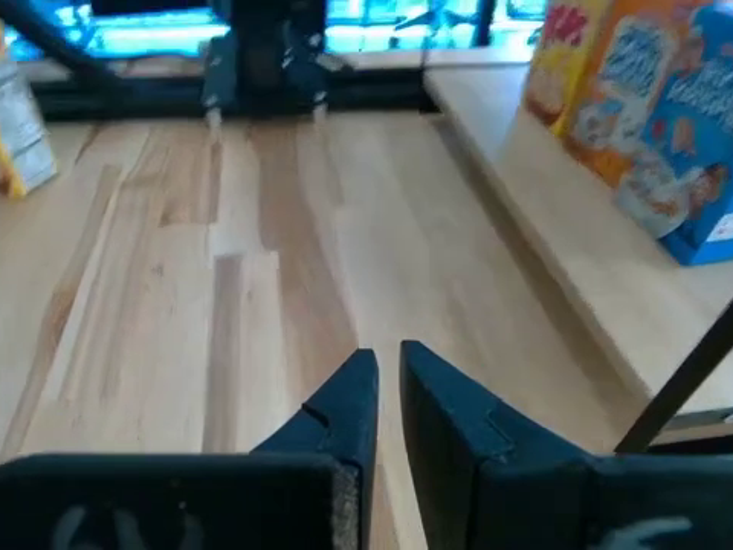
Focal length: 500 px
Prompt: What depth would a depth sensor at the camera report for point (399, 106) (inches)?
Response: Approx. 21.1 inches

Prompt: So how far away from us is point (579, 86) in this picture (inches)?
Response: Approx. 14.6 inches

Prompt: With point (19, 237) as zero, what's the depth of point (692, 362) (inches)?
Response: Approx. -5.9 inches

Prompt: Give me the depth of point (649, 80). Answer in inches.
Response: Approx. 12.1 inches

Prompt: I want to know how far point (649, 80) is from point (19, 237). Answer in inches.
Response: Approx. 17.4 inches

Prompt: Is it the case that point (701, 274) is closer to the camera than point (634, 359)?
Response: No

